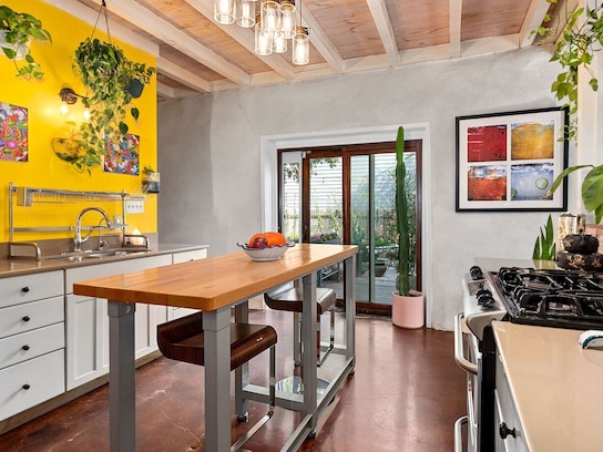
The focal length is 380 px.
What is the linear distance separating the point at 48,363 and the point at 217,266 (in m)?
1.25

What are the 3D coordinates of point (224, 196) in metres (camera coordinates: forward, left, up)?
(4.59, 0.92, 0.35)

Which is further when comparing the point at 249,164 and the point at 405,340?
the point at 249,164

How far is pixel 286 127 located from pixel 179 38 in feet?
4.64

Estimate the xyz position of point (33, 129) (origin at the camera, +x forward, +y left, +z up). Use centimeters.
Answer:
(254, 176, 64)

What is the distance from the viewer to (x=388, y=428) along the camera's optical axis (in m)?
2.07

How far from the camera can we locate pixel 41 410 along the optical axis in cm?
224

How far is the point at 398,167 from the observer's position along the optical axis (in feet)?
12.0

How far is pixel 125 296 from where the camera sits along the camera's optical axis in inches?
49.4

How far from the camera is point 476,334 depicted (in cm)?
109

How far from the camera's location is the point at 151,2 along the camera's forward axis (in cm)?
281

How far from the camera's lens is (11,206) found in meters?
2.42

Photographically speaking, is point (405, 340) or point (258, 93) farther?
point (258, 93)

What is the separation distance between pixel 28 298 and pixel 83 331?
17.1 inches

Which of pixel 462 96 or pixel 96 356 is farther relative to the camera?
pixel 462 96

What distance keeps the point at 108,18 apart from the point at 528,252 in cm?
398

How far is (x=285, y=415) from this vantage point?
2.21 m

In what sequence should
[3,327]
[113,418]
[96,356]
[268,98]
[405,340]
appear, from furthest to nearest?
[268,98], [405,340], [96,356], [3,327], [113,418]

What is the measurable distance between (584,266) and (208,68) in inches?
148

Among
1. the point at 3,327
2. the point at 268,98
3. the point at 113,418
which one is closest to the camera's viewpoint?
the point at 113,418

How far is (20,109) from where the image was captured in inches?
96.1

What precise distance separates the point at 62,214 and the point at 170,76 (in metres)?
1.99

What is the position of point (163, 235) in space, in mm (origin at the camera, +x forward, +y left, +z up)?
(5006, 1781, -117)
